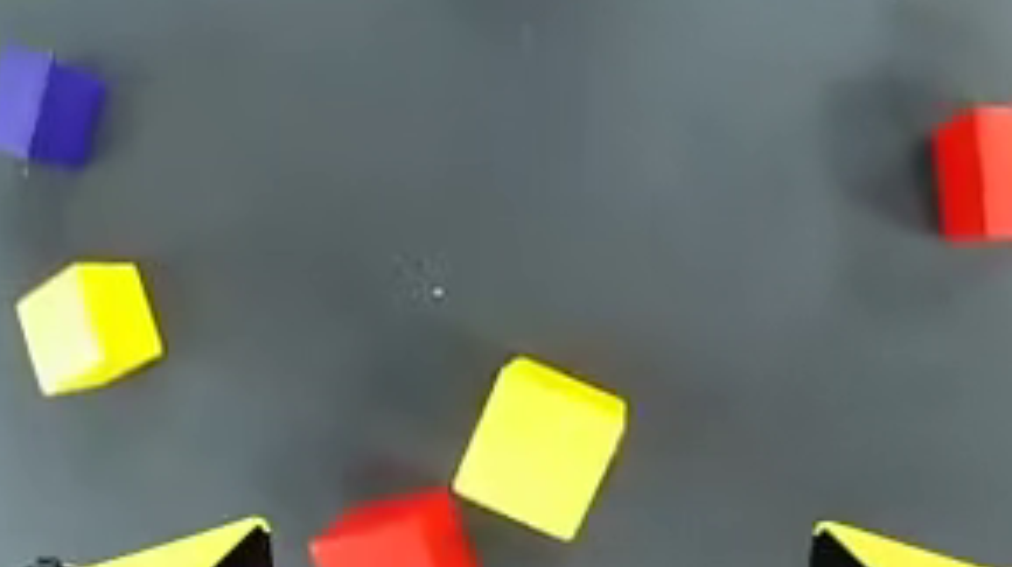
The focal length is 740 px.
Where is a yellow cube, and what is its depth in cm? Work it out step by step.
Location: (541, 446)
Edge pixels: (480, 420), (605, 476)
Size in pixels = sqrt((605 - 480)**2 + (476 - 420)**2) = 137 px
True size ~ 3.0 cm
Distance = focal length * true size / size in pixels = 740 * 3.0 / 137 = 16.2 cm
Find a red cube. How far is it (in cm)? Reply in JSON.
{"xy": [393, 561], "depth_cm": 16.4}
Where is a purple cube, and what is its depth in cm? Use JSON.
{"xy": [40, 106], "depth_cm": 18.3}
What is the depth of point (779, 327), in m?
0.181
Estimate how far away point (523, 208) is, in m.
0.191
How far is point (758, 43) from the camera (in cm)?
18.2
